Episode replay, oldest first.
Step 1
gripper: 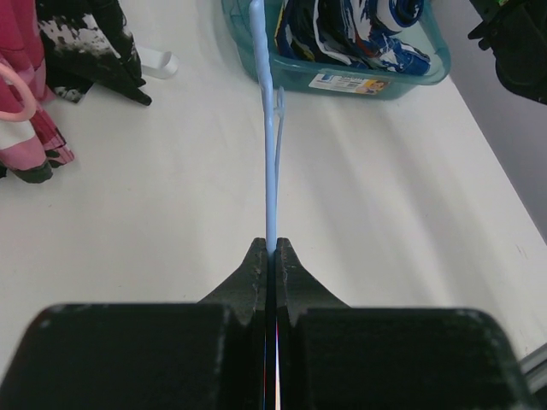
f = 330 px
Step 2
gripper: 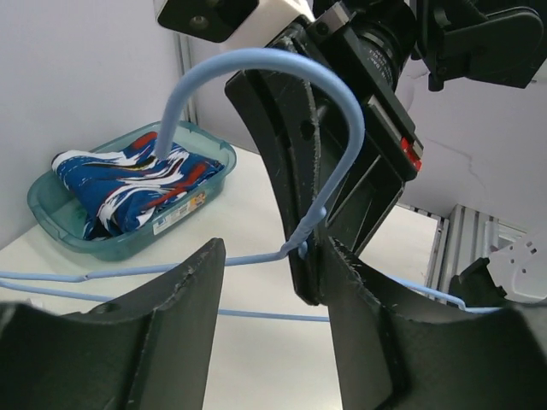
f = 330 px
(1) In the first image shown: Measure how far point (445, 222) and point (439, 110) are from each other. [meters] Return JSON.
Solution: {"estimate_m": 0.234}
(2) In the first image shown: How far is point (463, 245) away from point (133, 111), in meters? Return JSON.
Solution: {"estimate_m": 0.526}
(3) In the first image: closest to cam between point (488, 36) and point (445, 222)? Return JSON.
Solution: {"estimate": "point (488, 36)"}
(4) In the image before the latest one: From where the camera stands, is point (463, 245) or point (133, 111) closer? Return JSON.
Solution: {"estimate": "point (133, 111)"}
